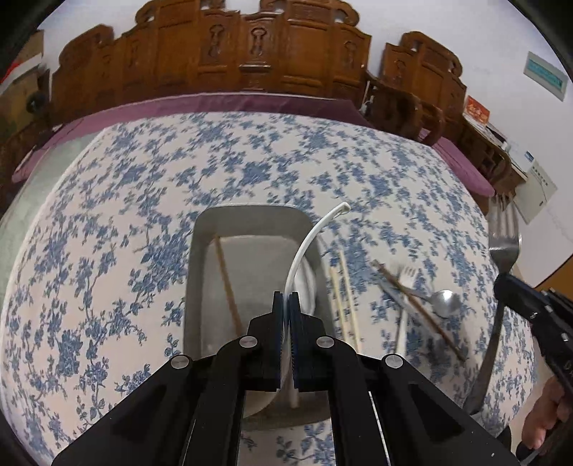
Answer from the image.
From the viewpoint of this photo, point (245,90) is 92 centimeters away.
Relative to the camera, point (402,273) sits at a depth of 27 centimeters.
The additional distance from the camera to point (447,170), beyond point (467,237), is 17 centimeters.
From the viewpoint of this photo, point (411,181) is 42 centimeters away.
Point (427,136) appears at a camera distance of 66 centimeters.
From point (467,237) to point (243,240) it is 44 centimeters.
